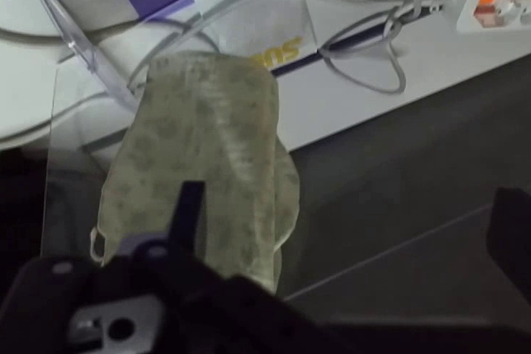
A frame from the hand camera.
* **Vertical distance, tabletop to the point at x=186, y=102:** 10.1 inches
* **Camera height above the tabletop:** 21.2 inches
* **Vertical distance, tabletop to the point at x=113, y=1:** 0.0 inches
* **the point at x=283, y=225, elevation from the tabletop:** 14.4 inches
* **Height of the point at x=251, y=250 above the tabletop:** 14.8 inches
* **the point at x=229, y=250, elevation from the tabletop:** 14.6 inches
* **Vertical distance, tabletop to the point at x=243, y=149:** 12.5 inches
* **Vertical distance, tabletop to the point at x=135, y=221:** 12.7 inches
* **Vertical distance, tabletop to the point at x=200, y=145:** 11.5 inches
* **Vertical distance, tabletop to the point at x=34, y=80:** 0.0 inches
